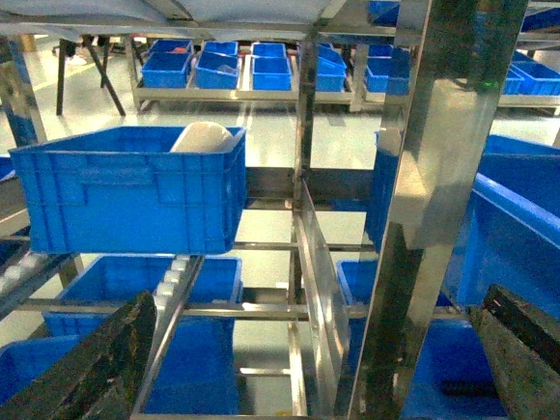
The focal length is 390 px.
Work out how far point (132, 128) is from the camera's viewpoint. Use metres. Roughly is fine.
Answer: 0.96
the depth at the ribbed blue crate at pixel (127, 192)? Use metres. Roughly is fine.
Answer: 0.58
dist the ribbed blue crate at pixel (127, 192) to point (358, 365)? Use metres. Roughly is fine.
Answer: 0.45
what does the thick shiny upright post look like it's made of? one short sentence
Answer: It looks like it's made of metal.
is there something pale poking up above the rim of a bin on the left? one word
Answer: Yes
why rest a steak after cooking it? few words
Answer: So it keeps its juices
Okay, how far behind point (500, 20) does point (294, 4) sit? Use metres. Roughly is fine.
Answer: 0.32
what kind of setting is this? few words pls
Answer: Metal racking with storage bins
